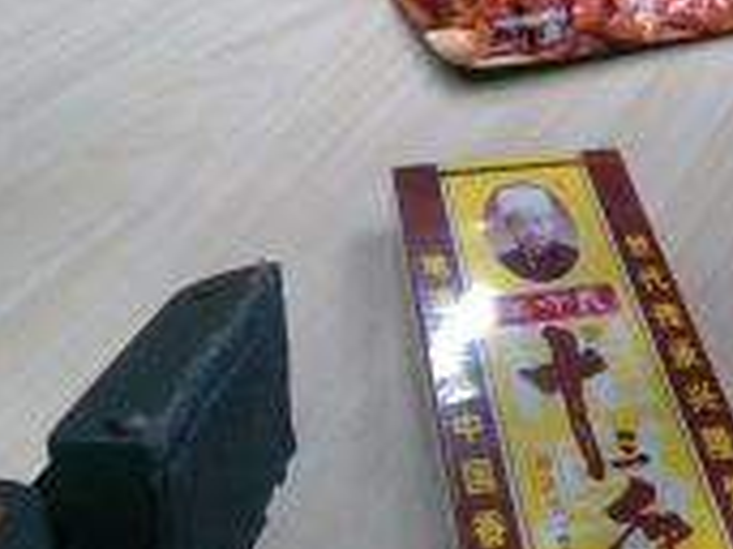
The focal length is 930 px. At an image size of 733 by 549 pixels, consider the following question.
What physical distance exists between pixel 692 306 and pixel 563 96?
90 millimetres

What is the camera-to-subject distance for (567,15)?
30.1cm

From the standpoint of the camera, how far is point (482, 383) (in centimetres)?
18.4

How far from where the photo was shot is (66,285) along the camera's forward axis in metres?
0.240

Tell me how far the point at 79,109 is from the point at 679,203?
0.178 metres

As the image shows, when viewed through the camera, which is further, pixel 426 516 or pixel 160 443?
pixel 426 516

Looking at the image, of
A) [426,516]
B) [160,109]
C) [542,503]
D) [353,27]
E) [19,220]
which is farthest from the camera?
[353,27]

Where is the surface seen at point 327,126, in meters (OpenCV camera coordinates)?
(-0.011, -0.044, 0.280)

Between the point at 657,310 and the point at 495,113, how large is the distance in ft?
0.354

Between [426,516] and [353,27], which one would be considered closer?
[426,516]

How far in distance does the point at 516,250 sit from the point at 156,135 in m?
0.123

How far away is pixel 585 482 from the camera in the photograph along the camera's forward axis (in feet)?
0.551

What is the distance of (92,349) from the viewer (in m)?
0.227

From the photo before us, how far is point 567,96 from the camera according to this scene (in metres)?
0.287

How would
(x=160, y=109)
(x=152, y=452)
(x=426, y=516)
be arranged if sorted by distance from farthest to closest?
(x=160, y=109)
(x=426, y=516)
(x=152, y=452)

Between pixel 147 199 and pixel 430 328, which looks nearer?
pixel 430 328

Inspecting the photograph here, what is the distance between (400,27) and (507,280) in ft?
0.466

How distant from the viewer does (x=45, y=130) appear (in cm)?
28.2

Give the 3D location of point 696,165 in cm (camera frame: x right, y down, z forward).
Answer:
(9.7, -3.2, 26.4)

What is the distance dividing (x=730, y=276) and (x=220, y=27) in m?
0.184

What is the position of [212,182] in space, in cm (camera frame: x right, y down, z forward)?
(-4.2, -2.6, 26.5)

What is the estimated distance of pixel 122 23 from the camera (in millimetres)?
318

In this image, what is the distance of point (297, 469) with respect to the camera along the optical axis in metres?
0.202
